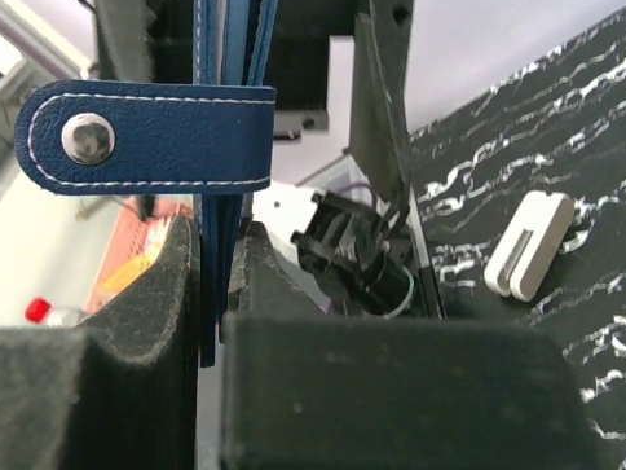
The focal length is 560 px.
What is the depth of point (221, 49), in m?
0.119
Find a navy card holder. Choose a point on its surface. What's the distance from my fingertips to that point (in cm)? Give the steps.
Where the fingertips would meet: at (223, 231), depth ≈ 14.9 cm
Navy card holder: at (113, 136), depth ≈ 10.2 cm
Forward = object depth − fingertip depth = 10.2 − 14.9 = -4.7 cm
Right of the fingertips ≈ -1.8 cm
Down from the fingertips ≈ -2.3 cm
Distance = √(forward² + right² + down²) = √((-4.7)² + (-1.8)² + (-2.3)²) = 5.5 cm
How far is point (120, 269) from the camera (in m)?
1.005
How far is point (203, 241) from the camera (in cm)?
11.8
